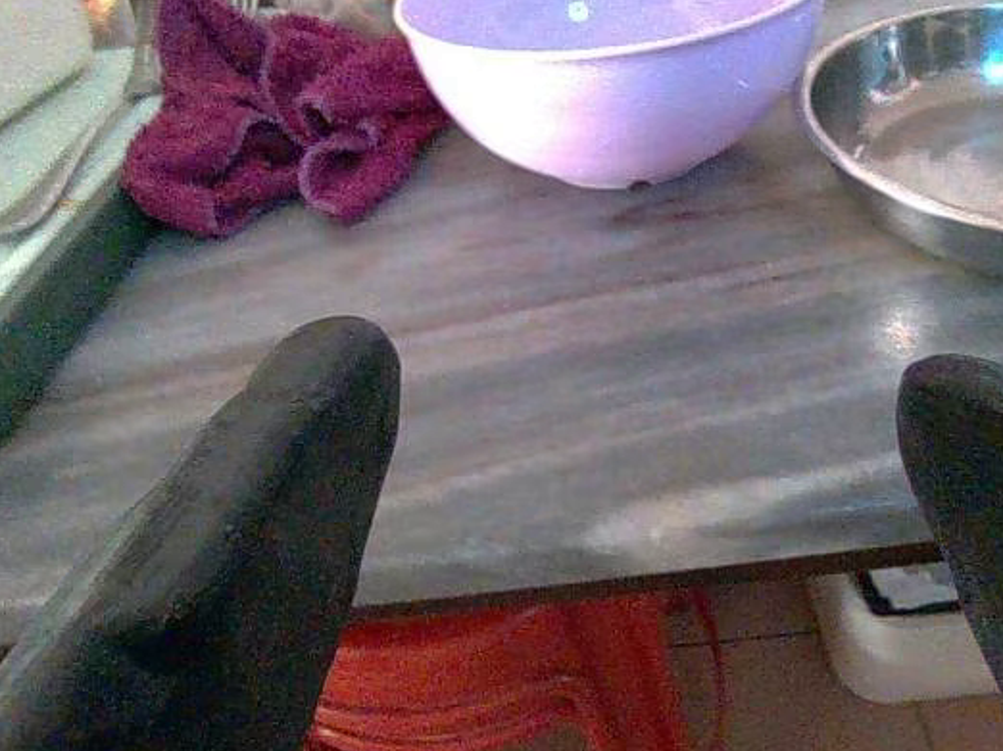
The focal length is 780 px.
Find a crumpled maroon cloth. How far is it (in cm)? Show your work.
Position in the image: (271, 121)
Edge pixels: (162, 97), (414, 168)
Span in pixels = √((414 − 162)² + (168 − 97)²) = 262 px
True span ≈ 9.8 cm
Depth = focal length × true span / span in pixels = 780 × 9.8 / 262 = 29.2 cm
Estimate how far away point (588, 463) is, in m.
0.176
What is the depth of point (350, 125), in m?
0.269
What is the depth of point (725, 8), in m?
0.278
